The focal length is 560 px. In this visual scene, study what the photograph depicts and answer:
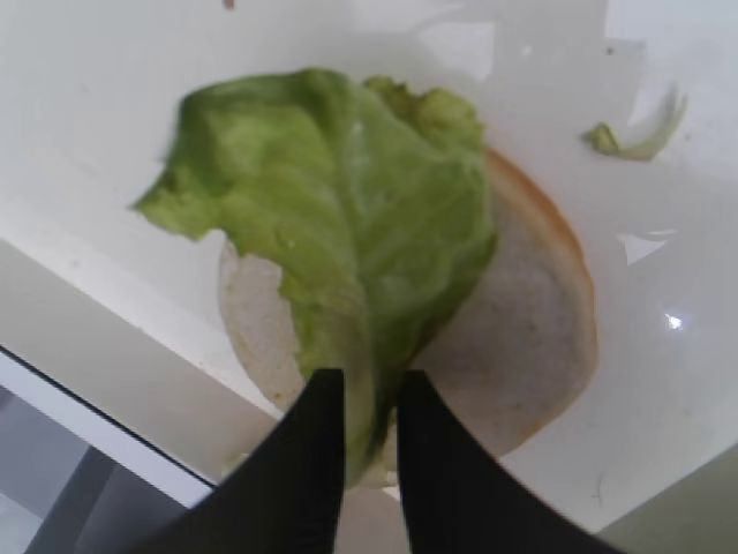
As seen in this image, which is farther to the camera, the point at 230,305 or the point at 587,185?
the point at 230,305

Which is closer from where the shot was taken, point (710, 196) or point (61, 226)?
point (710, 196)

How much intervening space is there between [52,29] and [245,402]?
0.371ft

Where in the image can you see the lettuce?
[336,221]

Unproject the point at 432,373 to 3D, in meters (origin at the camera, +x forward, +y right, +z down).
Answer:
(0.134, 0.015, 0.027)

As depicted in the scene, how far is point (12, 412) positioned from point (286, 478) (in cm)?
40.9

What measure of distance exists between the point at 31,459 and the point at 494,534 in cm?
41.7

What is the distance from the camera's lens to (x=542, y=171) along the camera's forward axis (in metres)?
0.121

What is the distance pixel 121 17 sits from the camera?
0.426ft

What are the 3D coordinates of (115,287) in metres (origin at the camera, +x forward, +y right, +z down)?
(0.168, -0.076, 0.008)

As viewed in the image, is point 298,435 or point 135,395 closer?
point 298,435

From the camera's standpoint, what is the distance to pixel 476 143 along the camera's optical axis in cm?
11.8

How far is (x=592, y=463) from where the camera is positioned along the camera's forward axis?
0.152 meters

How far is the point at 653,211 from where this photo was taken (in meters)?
0.119

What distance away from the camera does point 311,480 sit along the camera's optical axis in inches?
3.07

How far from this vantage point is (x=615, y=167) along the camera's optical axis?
117 millimetres

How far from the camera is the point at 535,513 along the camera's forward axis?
0.230ft

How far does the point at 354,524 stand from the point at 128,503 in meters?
0.262
